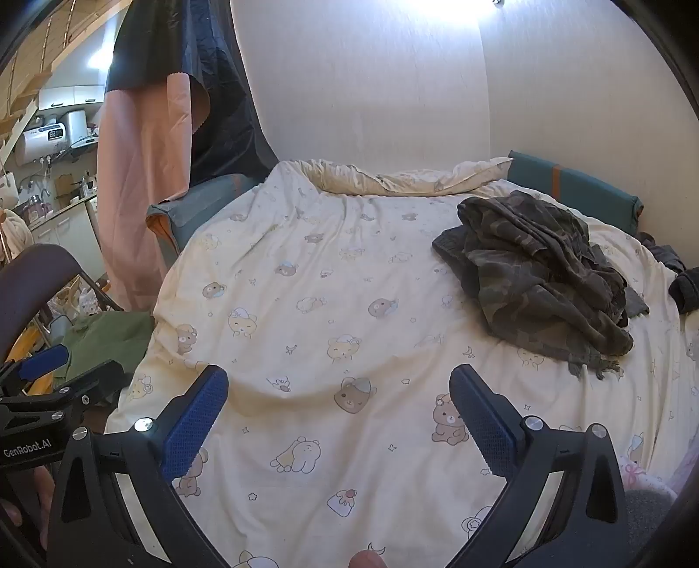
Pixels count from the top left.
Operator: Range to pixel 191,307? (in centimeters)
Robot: 47.0 centimeters.
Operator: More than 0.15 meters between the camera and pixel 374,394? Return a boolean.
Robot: True
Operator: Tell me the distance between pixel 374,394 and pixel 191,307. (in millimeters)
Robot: It comes to 382 millimeters.
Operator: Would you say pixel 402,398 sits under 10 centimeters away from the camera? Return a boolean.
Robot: False
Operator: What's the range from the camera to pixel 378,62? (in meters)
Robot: Pixel 378,62 sits about 1.230 meters away.
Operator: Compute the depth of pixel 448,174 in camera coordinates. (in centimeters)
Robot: It's roughly 104.6 centimeters from the lens.
